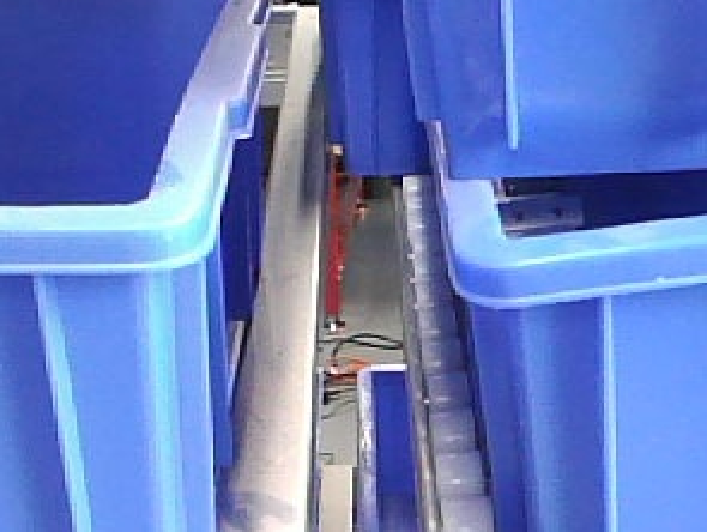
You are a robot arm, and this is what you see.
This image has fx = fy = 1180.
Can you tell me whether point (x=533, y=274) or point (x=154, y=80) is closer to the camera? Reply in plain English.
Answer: Looking at point (x=533, y=274) and point (x=154, y=80), what sits nearer the lens is point (x=533, y=274).
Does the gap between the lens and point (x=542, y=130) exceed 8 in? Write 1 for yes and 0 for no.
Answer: 1
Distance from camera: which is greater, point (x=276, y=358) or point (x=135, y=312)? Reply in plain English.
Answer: Of the two, point (x=276, y=358) and point (x=135, y=312), the farther is point (x=276, y=358).
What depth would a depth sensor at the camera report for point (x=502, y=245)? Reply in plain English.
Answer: Relative to the camera, point (x=502, y=245) sits at a depth of 14.2 in.
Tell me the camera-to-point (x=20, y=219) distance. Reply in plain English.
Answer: The camera is separated from point (x=20, y=219) by 13.3 in.
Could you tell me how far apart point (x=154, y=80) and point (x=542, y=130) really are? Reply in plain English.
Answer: The vector from point (x=154, y=80) to point (x=542, y=130) has a length of 11.6 in.
